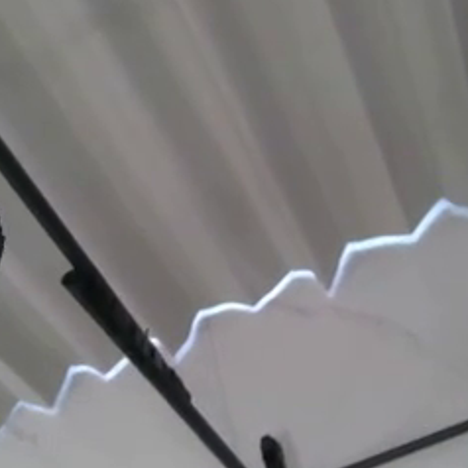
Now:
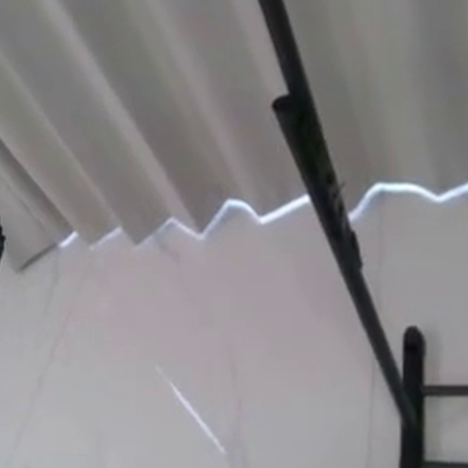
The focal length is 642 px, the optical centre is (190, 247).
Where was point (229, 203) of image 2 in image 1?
[72, 370]
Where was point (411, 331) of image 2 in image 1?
[266, 440]
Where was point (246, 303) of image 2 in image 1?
[112, 463]
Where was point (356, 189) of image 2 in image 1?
[178, 325]
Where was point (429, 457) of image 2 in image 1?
out of view
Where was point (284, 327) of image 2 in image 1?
out of view
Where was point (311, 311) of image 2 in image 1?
[174, 450]
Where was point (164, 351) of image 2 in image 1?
out of view
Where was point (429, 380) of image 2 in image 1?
out of view
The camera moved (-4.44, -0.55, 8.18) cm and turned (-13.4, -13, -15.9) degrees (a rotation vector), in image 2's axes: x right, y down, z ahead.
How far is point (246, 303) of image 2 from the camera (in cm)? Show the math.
Match in image 1: (112, 463)
Lens distortion: small
With the camera's turn undone = (112, 463) rotated by (13.4, 13, 15.9) degrees = (224, 297)
Parallax in x = 224 − 246 = -22 px
Pixels from centre = 224 − 190 = 34 px
Depth = (focal length × move right − pixels from centre × move ahead) / parallax = (642 × (-4.44) − 34 × 8.18) / (-22) = (-2850.48 − 278.12) / (-22) = -3128.6 / (-22) = 142.2 cm
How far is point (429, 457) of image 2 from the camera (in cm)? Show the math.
Match in image 1: out of view, so can't triangulate
Estimated depth ≈ 108.1 cm
